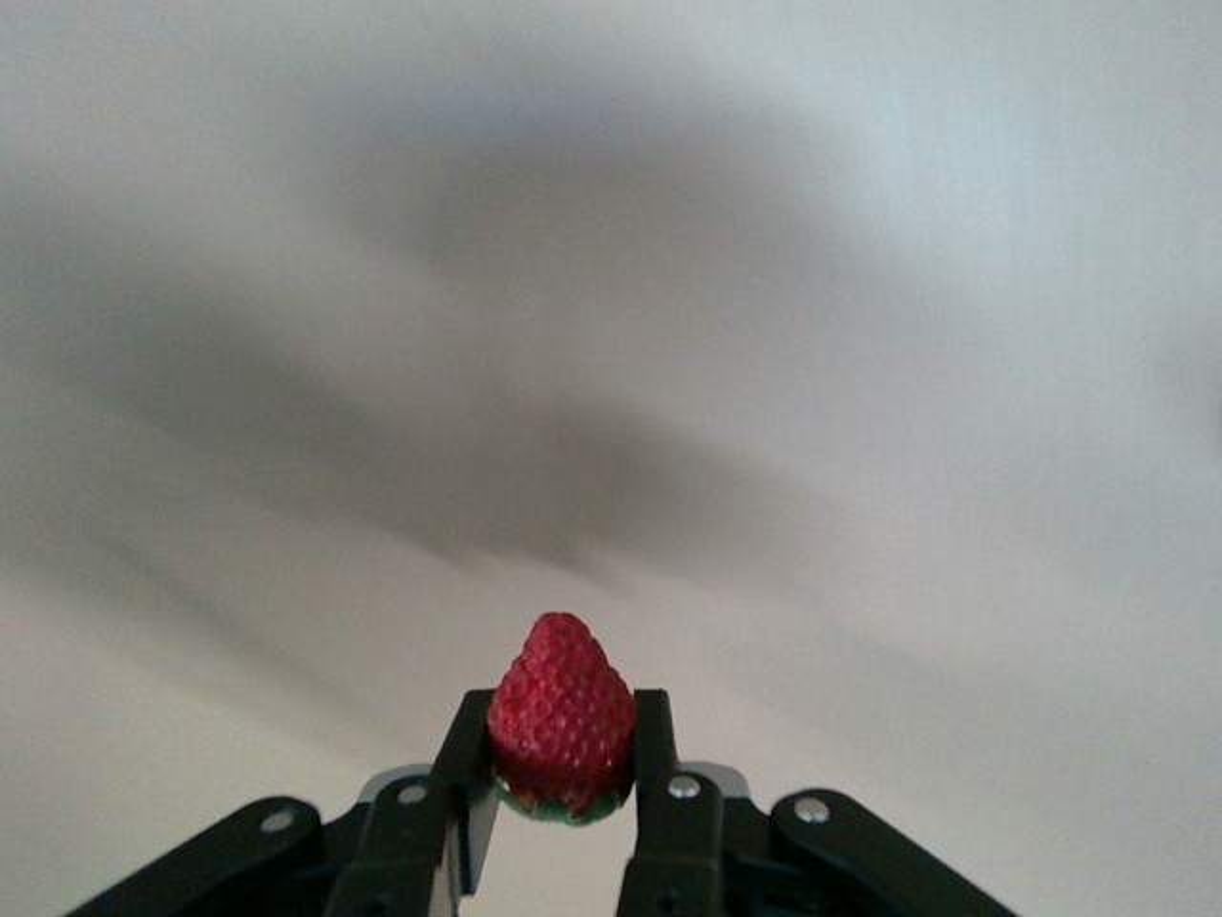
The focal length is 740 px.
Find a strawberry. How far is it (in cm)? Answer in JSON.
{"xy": [562, 715], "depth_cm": 13.3}
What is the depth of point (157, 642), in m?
0.26
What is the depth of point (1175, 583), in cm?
20.1
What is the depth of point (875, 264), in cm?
18.0
